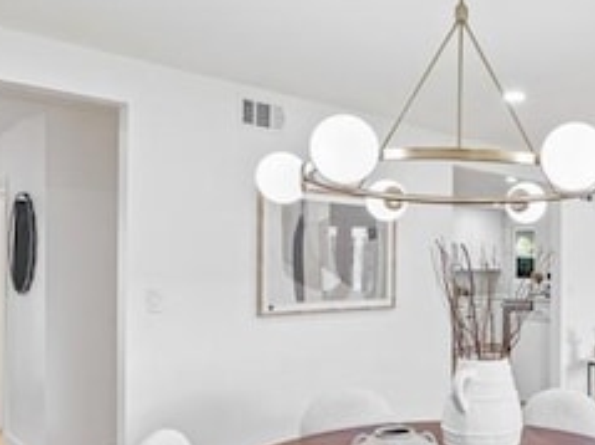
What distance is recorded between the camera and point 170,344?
3428 millimetres

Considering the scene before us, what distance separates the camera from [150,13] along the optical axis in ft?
9.29

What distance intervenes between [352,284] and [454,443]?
89.5 inches

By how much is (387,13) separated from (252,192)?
1452 millimetres

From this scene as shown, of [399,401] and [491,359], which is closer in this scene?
[491,359]

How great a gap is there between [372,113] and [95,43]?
1.55 m

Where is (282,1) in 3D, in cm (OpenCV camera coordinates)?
(-1, -79, 256)

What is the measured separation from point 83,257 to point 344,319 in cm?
176

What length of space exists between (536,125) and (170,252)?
92.2 inches

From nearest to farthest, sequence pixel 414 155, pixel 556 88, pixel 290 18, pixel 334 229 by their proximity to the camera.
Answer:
pixel 414 155, pixel 290 18, pixel 556 88, pixel 334 229

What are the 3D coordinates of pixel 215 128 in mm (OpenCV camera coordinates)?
(-360, -465, 3663)

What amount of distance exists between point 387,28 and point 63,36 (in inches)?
53.9

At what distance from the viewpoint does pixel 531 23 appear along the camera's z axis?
2483 mm

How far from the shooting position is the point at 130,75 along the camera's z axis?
344 centimetres

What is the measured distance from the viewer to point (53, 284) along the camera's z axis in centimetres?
459

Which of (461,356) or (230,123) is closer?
(461,356)

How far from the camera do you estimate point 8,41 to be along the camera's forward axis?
3.15 m

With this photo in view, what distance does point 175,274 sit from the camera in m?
3.48

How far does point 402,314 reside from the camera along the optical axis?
4201 millimetres

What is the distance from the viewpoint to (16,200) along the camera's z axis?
203 inches

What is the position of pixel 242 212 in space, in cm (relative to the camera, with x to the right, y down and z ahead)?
(-24, -4, 369)

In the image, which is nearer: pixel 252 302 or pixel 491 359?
pixel 491 359

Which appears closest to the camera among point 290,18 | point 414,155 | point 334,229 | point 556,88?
point 414,155
